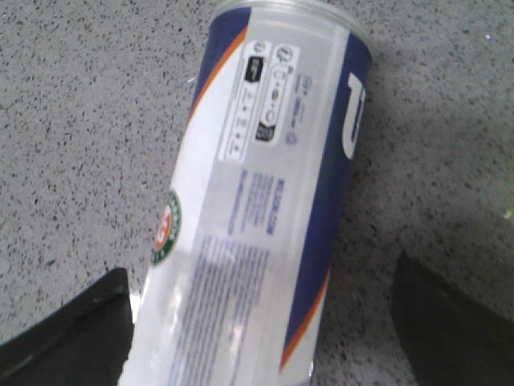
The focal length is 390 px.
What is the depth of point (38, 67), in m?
0.251
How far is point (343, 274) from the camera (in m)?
0.198
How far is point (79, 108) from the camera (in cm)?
24.0
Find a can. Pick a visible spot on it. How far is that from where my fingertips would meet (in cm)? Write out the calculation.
Where the fingertips would meet: pixel (264, 292), depth ≈ 11.7 cm
Can: pixel (234, 291), depth ≈ 13.6 cm
Forward = object depth - fingertip depth = 13.6 - 11.7 = 1.9 cm
Right of the fingertips ≈ -1.0 cm
Down from the fingertips ≈ 0.5 cm
Straight-line distance = sqrt(forward^2 + right^2 + down^2) = sqrt(1.9^2 + (-1.0)^2 + 0.5^2) = 2.2 cm
